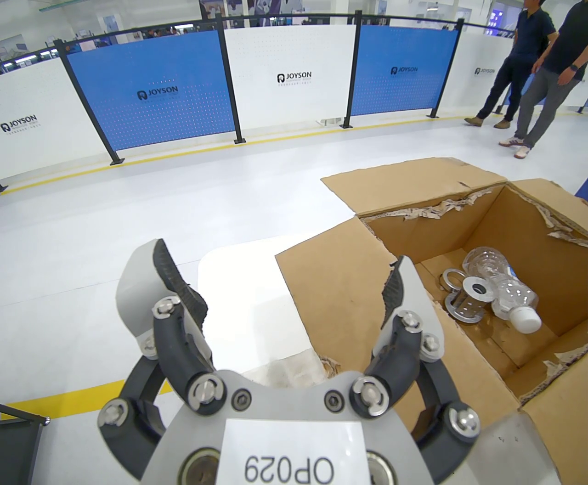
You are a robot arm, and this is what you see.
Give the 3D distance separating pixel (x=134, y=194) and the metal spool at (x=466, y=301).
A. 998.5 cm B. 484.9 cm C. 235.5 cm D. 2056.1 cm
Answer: C
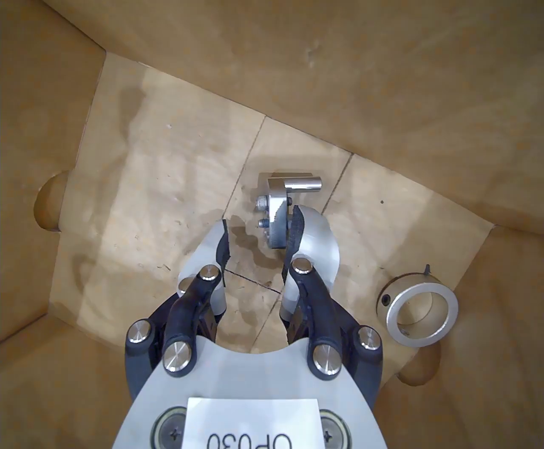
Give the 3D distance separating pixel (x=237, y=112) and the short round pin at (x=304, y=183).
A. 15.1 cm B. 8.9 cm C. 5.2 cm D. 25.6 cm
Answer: D
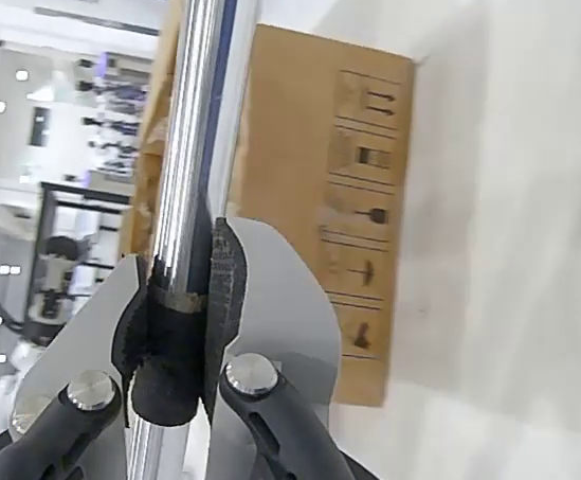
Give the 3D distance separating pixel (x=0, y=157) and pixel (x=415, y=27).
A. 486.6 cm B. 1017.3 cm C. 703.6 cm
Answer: C
